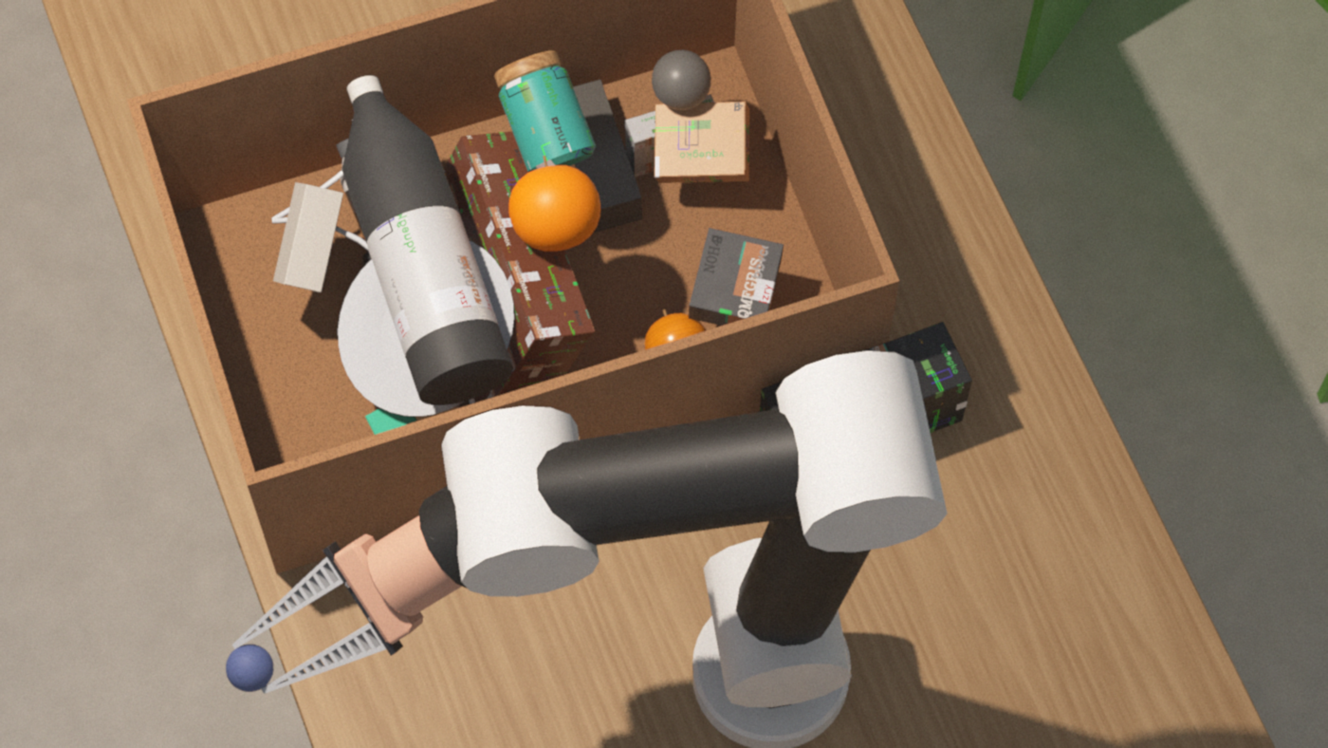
From the lens, the jar at <544, 112> is about 8.9 feet away.
The straight-line distance between the spot at pixel <669, 70> and the bottle at <421, 253> is 1.1 feet.
Looking at the spot at pixel <1230, 115> and the bottle at <421, 253>, the camera sits closer to the bottle at <421, 253>.
Measured from the camera, the spot at pixel <964, 384> is 9.0 feet away.
From the lens, the box at <702, 143> is about 9.3 feet away.
The spot at pixel <669, 70> has a depth from the camera of 9.2 feet.
